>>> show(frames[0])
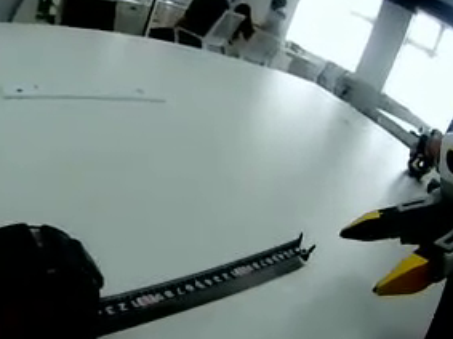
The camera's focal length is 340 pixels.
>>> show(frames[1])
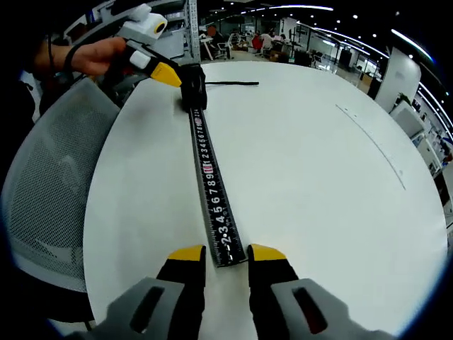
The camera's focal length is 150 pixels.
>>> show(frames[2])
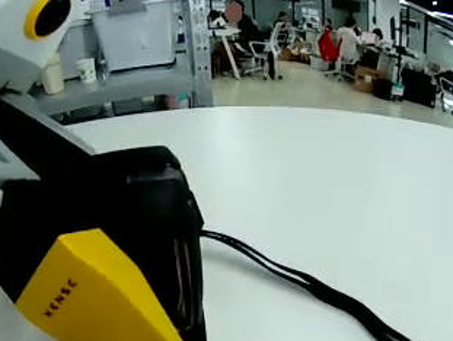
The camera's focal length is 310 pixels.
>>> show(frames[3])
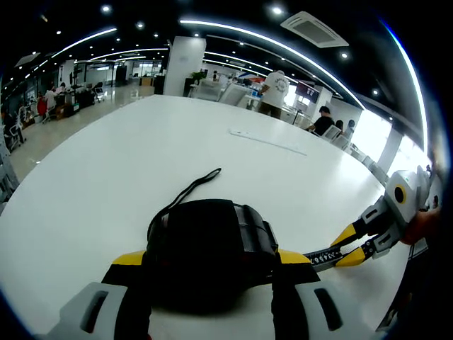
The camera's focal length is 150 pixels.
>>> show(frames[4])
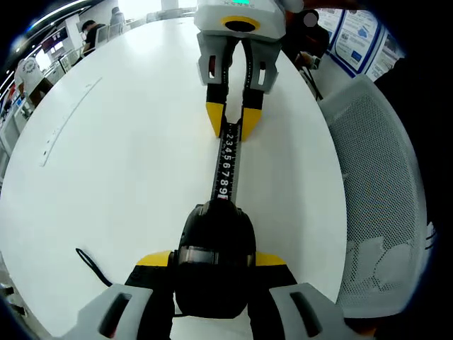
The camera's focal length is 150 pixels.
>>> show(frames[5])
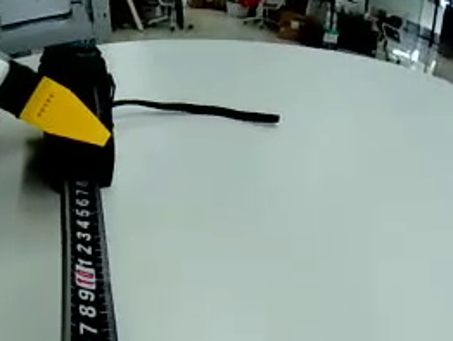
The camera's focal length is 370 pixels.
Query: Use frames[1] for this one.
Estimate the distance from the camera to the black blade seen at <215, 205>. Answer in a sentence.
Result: Seen from the camera, the black blade seen at <215, 205> lies at a depth of 14.2 cm.
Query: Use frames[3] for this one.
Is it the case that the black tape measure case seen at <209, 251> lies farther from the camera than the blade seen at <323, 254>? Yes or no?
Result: no
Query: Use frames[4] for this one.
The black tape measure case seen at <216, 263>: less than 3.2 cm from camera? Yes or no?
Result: no
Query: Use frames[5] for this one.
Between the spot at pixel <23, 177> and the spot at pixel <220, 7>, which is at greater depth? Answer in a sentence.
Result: Checking the spot at pixel <23, 177> against the spot at pixel <220, 7>, the farther from the camera turns out to be the spot at pixel <220, 7>.
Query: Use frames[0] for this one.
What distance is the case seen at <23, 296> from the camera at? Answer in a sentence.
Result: The camera is separated from the case seen at <23, 296> by 12.5 cm.
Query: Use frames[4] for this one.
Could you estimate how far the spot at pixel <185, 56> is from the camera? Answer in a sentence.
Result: The spot at pixel <185, 56> has a depth from the camera of 29.8 cm.
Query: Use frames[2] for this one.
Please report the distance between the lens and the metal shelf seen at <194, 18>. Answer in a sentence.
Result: Along the camera's viewing axis, the metal shelf seen at <194, 18> is 81.5 cm out.
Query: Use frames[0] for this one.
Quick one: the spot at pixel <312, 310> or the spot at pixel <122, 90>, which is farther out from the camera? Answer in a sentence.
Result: Comparing the spot at pixel <122, 90> with the spot at pixel <312, 310>, the object at greater depth is the spot at pixel <122, 90>.
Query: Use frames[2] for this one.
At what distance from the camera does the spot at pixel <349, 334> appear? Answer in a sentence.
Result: The camera's distance to the spot at pixel <349, 334> comes out to 13.7 cm.
